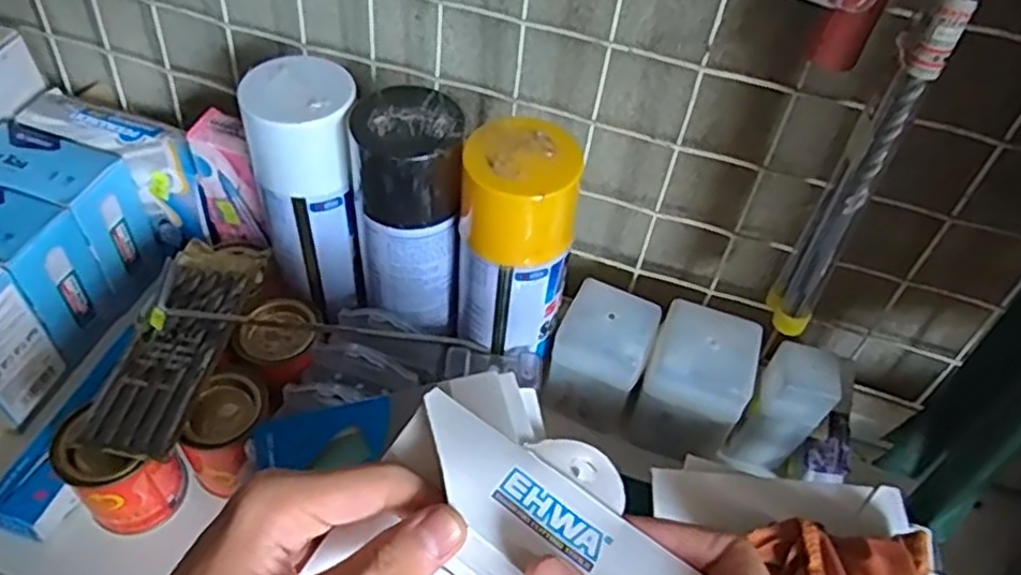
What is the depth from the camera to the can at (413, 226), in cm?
44.8
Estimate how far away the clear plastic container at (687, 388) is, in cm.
48.4
